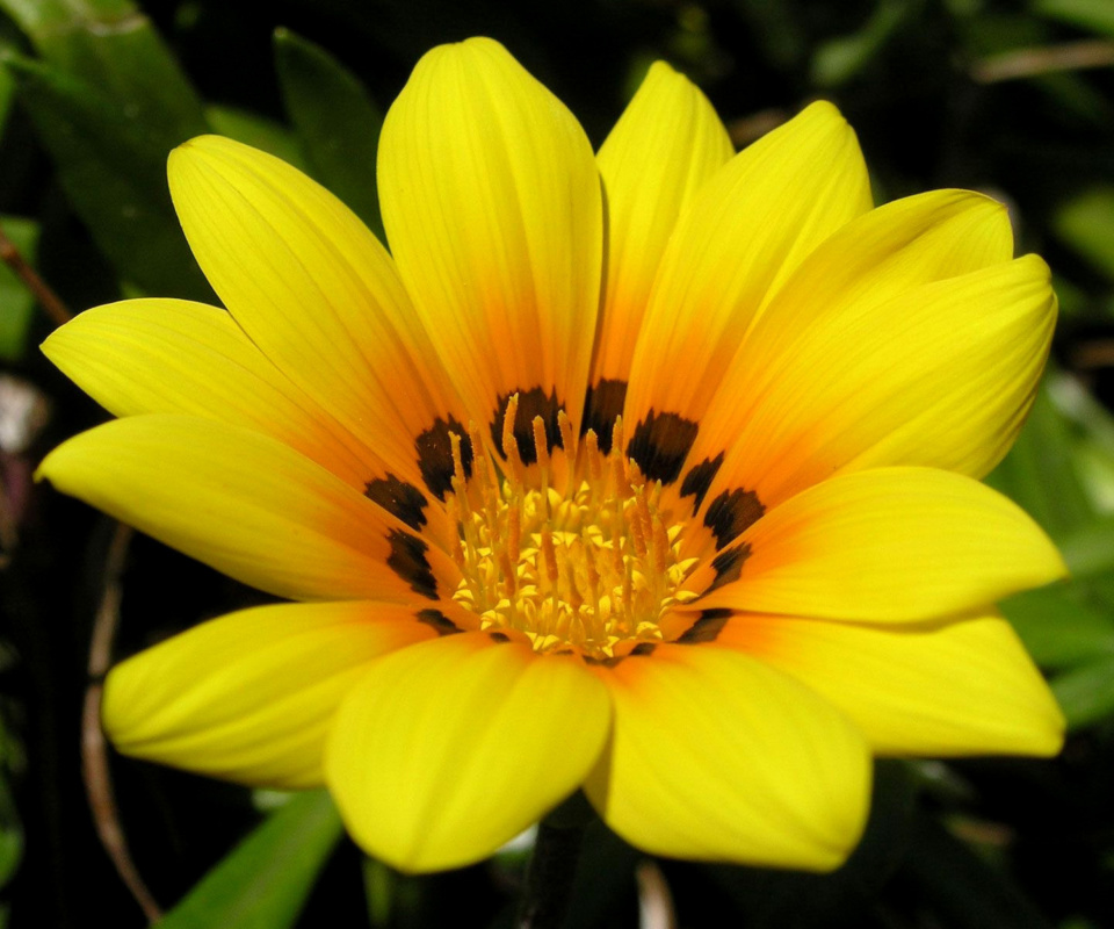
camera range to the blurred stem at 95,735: 6 inches
